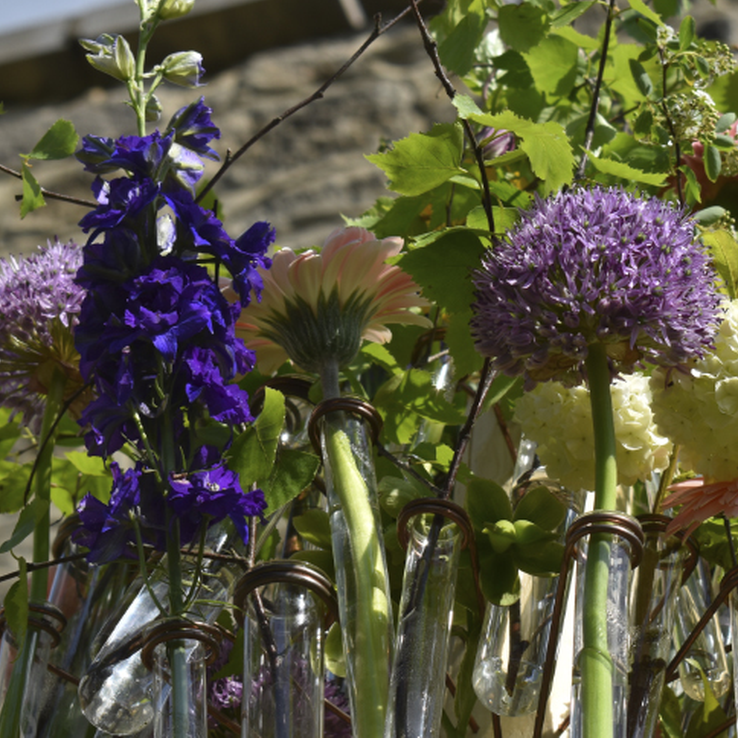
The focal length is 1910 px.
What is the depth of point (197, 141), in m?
0.710
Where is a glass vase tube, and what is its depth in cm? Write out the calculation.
Pixel: (424, 627)
Edges: (412, 737), (435, 514)
Size in pixels = √((435 − 412)² + (737 − 514)²) = 224 px
Real size ≈ 8.1 cm
Depth = focal length × real size ÷ size in pixels = 1910 × 8.1 ÷ 224 = 69.1 cm
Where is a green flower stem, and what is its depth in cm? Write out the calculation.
Pixel: (363, 575)
Edges: (333, 362), (378, 734)
Size in pixels = √((378 − 333)² + (734 − 362)²) = 375 px
Real size ≈ 13.8 cm
Depth = focal length × real size ÷ size in pixels = 1910 × 13.8 ÷ 375 = 70.3 cm
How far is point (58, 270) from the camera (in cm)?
83.9
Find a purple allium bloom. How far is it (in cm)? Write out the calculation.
Pixel: (593, 288)
Edges: (474, 307), (709, 270)
Size in pixels = √((709 − 474)² + (307 − 270)²) = 238 px
Real size ≈ 8.5 cm
Depth = focal length × real size ÷ size in pixels = 1910 × 8.5 ÷ 238 = 68.2 cm
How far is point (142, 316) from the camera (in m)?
0.667
